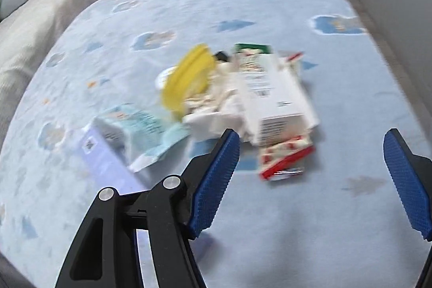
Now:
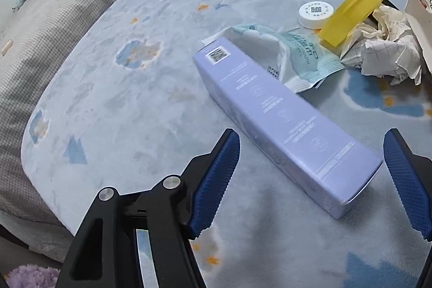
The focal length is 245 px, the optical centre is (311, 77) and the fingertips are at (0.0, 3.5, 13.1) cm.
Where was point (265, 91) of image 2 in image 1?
[115, 175]
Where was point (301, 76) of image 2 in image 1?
[146, 153]
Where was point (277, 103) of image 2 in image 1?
[122, 183]
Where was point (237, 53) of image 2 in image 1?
[101, 142]
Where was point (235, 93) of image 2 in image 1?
[100, 178]
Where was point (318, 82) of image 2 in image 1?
[162, 155]
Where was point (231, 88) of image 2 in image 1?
[98, 174]
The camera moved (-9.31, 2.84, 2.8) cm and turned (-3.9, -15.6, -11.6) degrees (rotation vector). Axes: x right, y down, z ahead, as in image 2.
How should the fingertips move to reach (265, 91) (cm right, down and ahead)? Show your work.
Match in image 1: (115, 175)
Lens distortion: too large to triangulate
Depth ~ 14.6 cm
Right of the camera = (x - centre x) * depth / focal length = (265 - 311) * 14.6 / 245 = -2.7 cm
Down from the camera = (y - centre y) * depth / focal length = (91 - 77) * 14.6 / 245 = 0.8 cm
From the fingertips = (right, down, depth) - fingertips = (-2.7, 0.8, 14.6) - (0.0, 3.5, 13.1) = (-2.7, -2.7, 1.5) cm
Between the fingers? no
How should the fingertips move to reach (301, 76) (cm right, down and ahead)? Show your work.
Match in image 1: (146, 153)
Lens distortion: too large to triangulate
Depth ~ 17.7 cm
Right of the camera = (x - centre x) * depth / focal length = (301 - 311) * 17.7 / 245 = -0.7 cm
Down from the camera = (y - centre y) * depth / focal length = (76 - 77) * 17.7 / 245 = -0.1 cm
From the fingertips = (right, down, depth) - fingertips = (-0.7, -0.1, 17.7) - (0.0, 3.5, 13.1) = (-0.7, -3.6, 4.6) cm
Between the fingers? no
